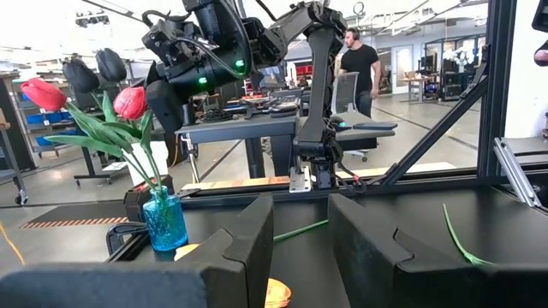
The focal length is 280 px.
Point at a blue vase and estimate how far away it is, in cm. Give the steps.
Location: (163, 210)
Endpoints: (157, 189), (172, 249)
Apparent size = √((172 − 157)² + (249 − 189)²) = 62 px
Physical size ≈ 10.8 cm
Distance from the camera = focal length × physical size ÷ apparent size = 280 × 10.8 ÷ 62 = 48.8 cm
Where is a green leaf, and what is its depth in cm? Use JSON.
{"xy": [84, 141], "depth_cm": 40.6}
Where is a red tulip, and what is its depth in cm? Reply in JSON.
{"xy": [130, 105], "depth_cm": 39.4}
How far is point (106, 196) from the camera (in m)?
3.21
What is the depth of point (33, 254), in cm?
215.2
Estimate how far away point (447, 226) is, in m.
0.46
